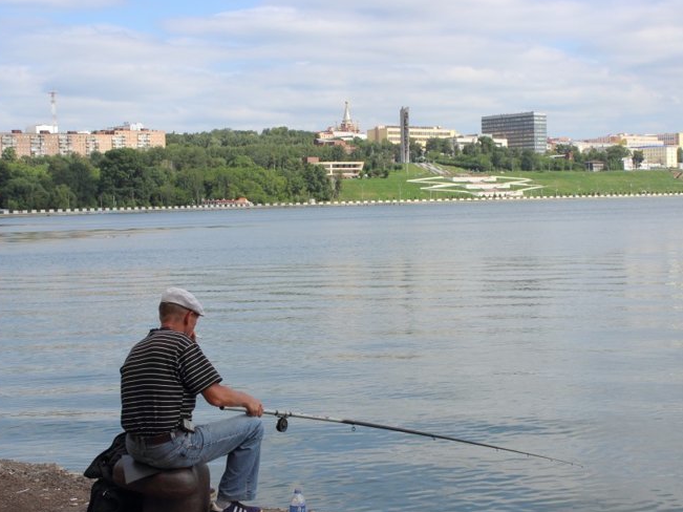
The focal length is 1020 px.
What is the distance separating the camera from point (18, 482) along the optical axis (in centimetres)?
858

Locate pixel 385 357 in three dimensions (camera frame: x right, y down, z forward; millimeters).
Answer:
(733, 1685, 16915)

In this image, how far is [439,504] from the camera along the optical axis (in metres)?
9.07

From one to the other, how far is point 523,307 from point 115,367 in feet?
34.4

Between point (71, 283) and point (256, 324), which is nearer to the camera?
point (256, 324)

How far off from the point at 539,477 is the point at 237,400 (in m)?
4.05

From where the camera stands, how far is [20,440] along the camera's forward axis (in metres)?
11.6

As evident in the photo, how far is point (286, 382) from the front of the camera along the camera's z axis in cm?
1478

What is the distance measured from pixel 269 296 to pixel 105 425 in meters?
16.1

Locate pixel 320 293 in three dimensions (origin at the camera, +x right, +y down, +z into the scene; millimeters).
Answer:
(-592, 1054, 28776)

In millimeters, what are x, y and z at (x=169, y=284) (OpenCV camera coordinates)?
(-5553, 933, 32919)

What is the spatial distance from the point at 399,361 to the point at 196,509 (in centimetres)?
951

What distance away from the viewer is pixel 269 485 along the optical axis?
9.73m

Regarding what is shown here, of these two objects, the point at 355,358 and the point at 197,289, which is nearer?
the point at 355,358

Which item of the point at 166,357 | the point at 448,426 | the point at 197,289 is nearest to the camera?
the point at 166,357

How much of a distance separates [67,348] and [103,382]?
403 centimetres

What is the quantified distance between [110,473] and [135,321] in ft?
53.2

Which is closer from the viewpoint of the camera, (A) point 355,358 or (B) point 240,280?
(A) point 355,358

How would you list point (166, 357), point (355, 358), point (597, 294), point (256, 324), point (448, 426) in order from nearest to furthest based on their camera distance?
point (166, 357), point (448, 426), point (355, 358), point (256, 324), point (597, 294)

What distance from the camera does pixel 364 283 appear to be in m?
31.7

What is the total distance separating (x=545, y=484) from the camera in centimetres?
960

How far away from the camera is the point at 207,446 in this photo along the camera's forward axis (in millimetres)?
7009

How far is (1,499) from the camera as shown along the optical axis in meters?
8.03
